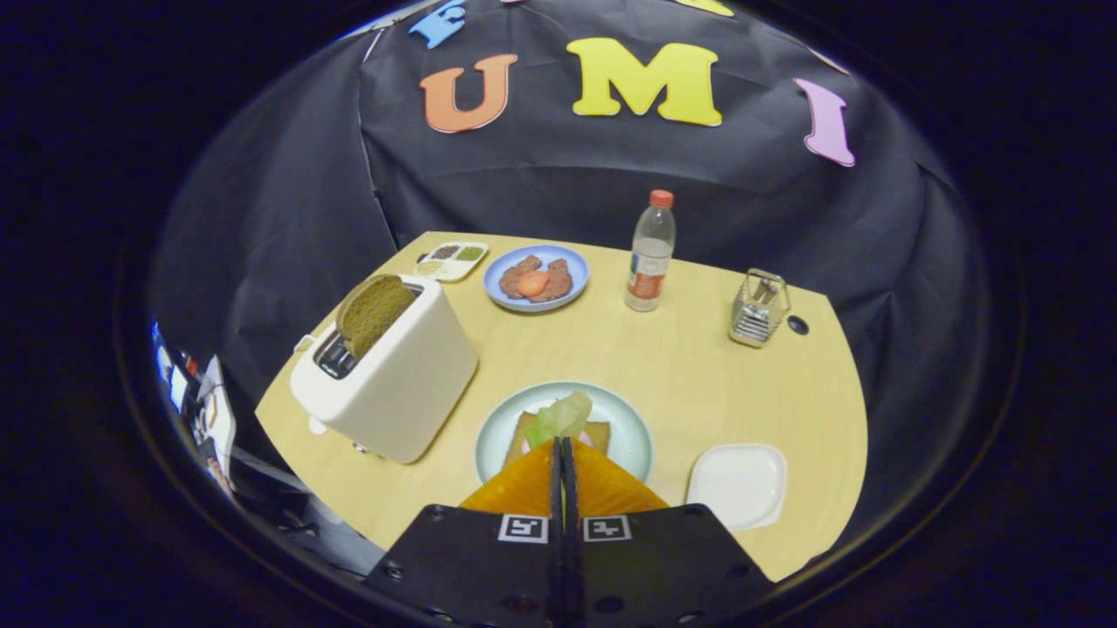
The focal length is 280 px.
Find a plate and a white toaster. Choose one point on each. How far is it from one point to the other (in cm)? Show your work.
Plate: at (544, 251), depth ≈ 59.4 cm
White toaster: at (381, 398), depth ≈ 21.9 cm
Gap in the image plane ≈ 28.7 cm
Depth gap = 59.4 - 21.9 = 37.5 cm
Straight-line distance = √(gap in the image plane² + depth gap²) = √(28.7² + 37.5²) = 47.2 cm
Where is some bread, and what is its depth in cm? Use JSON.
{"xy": [595, 428], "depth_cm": 30.0}
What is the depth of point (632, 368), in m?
0.393
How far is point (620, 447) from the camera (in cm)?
28.9
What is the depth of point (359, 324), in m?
0.213
